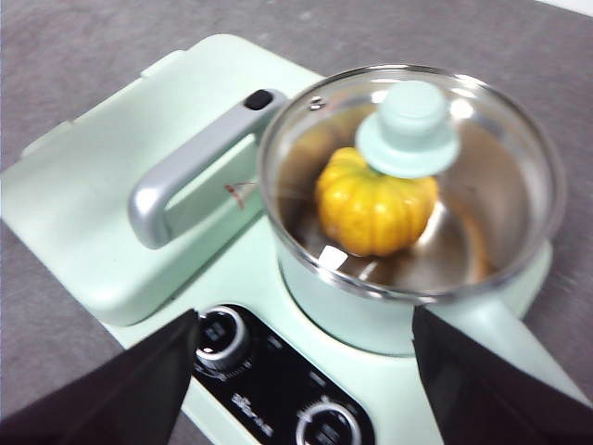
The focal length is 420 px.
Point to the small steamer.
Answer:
(408, 306)

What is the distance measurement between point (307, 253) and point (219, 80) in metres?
0.225

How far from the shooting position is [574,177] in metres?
0.393

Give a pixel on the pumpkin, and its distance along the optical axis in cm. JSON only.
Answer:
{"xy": [374, 212], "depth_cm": 25.9}

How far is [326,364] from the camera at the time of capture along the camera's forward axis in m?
0.256

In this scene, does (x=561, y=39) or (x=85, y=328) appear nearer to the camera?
(x=85, y=328)

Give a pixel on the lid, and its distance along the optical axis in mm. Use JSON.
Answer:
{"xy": [408, 140], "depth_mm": 193}

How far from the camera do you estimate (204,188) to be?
28.8 cm

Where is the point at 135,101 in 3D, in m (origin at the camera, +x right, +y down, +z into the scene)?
(-0.143, -0.102, 0.356)

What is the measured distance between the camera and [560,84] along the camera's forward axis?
46.4cm

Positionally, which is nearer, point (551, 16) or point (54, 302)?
point (54, 302)

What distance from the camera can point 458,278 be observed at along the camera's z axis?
27.0 centimetres

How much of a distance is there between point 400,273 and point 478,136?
0.332 feet

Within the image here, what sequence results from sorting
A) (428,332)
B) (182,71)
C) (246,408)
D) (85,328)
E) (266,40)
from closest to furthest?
(428,332)
(246,408)
(85,328)
(182,71)
(266,40)

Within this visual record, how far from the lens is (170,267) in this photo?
0.889 ft

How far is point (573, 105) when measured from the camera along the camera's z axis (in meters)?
0.445

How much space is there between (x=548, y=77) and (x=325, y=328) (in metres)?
0.407

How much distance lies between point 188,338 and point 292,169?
0.169 meters

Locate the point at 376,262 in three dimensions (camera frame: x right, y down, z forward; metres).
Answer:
(0.051, 0.029, 0.292)

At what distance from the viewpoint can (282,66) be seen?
0.369 meters
